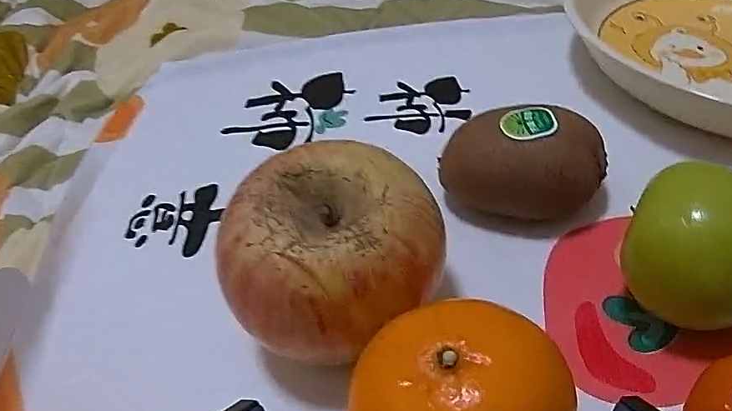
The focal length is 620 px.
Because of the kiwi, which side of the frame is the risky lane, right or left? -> Right.
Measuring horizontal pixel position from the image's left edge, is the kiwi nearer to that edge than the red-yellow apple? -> No.
